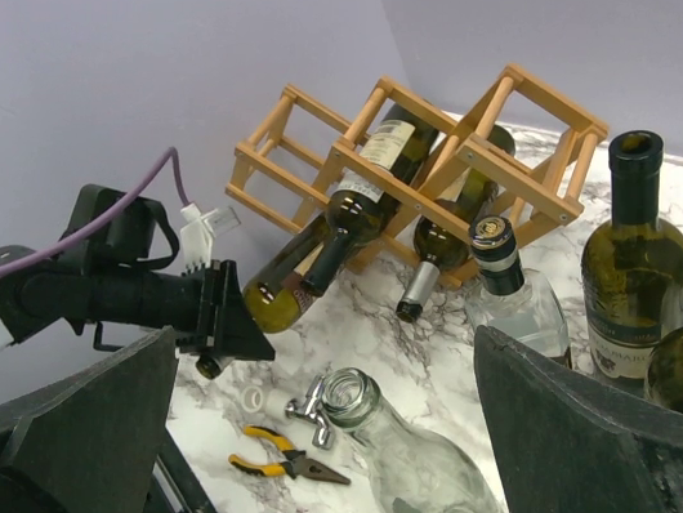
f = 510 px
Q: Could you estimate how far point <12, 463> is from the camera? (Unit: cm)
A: I'd say 7.6 cm.
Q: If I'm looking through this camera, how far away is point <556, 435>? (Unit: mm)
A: The camera is 89 mm from point <556, 435>.
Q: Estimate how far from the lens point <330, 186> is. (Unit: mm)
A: I'd say 638 mm.
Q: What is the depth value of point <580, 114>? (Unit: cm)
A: Around 51.2 cm.
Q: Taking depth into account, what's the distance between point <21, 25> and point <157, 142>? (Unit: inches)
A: 7.9 in or so.
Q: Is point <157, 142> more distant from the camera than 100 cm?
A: no
